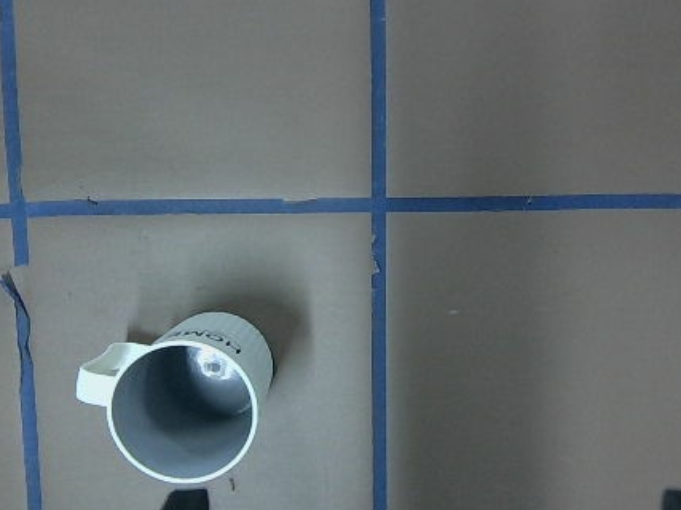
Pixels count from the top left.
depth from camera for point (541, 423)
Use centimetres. Roughly 50.8 centimetres.
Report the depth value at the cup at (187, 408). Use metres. Roughly 0.509 metres.
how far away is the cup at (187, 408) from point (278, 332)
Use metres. Roughly 0.080 metres.
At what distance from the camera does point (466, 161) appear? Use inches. Roughly 19.2 inches.
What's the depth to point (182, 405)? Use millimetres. Roughly 507 millimetres.
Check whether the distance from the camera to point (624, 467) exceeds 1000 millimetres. No.
